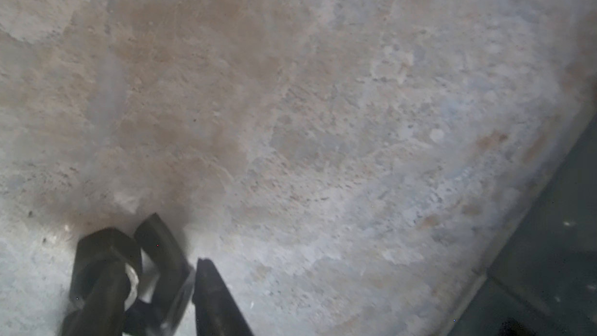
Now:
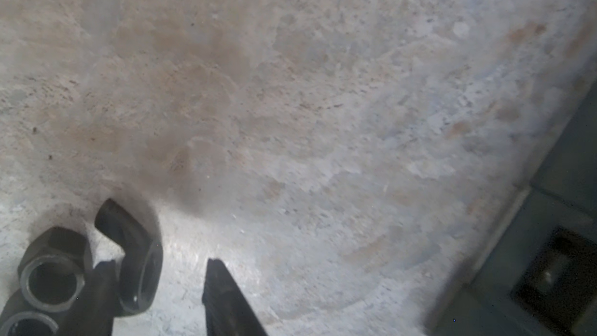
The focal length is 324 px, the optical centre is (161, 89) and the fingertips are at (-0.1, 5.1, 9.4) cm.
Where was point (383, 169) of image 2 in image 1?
[361, 255]
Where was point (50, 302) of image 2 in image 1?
out of view
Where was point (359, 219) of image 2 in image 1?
[337, 300]
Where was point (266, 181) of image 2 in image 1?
[254, 265]
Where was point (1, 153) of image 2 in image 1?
out of view
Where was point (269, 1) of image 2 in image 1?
[268, 102]
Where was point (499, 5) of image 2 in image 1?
[470, 116]
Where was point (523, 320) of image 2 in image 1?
out of view
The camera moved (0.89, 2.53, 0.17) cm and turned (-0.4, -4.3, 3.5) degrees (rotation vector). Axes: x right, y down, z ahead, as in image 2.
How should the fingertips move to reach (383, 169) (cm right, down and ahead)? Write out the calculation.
Match in image 1: (361, 255)
Lens distortion: small, but non-square pixels can throw off triangulation
Depth ≈ 11.0 cm
Right of the camera ≈ 7.6 cm
Down from the camera ≈ 2.5 cm
Offset = (right, down, depth) - fingertips = (7.6, 2.5, 11.0) - (-0.1, 5.1, 9.4) = (7.7, -2.6, 1.6) cm
Would closing now pinch that exact spot? no
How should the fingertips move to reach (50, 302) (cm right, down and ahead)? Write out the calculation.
Match in image 1: out of view, so can't triangulate
Depth ≈ 10.1 cm
Right of the camera ≈ -3.4 cm
Down from the camera ≈ 6.2 cm
Offset = (right, down, depth) - fingertips = (-3.4, 6.2, 10.1) - (-0.1, 5.1, 9.4) = (-3.3, 1.1, 0.7) cm
Would closing now pinch that exact spot? maybe
